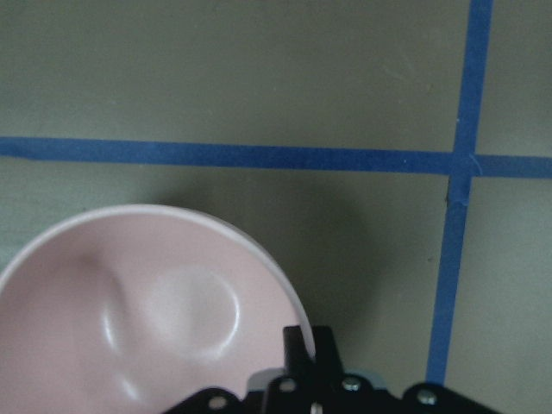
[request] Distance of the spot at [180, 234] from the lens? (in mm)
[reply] 174mm
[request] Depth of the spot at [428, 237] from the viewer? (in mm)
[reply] 190mm
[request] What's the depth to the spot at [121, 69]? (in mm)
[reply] 174mm
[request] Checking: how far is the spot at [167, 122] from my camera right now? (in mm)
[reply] 178mm
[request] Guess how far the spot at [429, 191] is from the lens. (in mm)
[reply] 186mm
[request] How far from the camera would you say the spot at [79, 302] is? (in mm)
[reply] 178mm
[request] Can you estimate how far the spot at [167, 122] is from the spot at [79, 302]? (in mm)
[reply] 89mm
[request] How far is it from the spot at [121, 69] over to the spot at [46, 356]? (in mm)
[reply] 126mm
